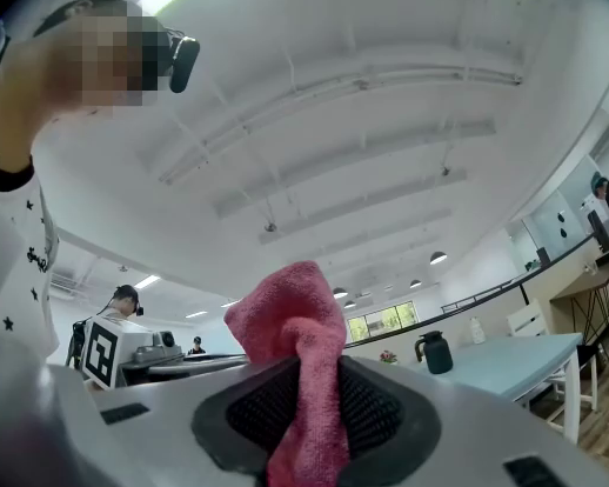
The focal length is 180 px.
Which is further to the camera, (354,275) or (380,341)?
(354,275)

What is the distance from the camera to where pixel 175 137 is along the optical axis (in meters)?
1.710

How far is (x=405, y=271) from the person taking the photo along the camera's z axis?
6065 mm

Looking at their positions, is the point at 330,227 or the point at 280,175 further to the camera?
the point at 330,227

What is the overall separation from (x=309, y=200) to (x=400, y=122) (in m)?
2.160

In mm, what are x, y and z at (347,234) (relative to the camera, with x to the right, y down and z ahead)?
(1206, -261, 4928)

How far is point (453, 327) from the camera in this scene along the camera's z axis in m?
0.921

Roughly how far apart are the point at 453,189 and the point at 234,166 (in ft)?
16.765

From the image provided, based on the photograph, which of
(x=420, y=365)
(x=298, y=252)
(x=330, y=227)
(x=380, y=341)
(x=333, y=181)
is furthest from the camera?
(x=298, y=252)

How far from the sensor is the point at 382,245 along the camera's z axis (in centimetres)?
544.6

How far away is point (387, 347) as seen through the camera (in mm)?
1029

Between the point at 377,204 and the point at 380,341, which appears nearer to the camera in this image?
the point at 380,341

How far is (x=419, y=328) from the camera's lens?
100.9cm

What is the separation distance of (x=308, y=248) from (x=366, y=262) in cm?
238.0

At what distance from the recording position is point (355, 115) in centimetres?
219.2

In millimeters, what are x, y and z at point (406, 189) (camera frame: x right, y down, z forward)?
(2311, -1293, 3686)

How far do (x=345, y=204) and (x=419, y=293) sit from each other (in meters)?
4.579

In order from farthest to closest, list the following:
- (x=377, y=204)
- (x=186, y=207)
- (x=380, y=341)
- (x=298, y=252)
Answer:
(x=298, y=252), (x=377, y=204), (x=186, y=207), (x=380, y=341)

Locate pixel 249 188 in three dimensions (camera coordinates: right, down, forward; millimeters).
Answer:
(-938, -944, 2992)

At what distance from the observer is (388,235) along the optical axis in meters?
4.994

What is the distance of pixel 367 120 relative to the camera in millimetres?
2262

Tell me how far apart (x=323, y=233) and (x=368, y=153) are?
2.405m

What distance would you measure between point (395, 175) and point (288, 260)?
3699 mm
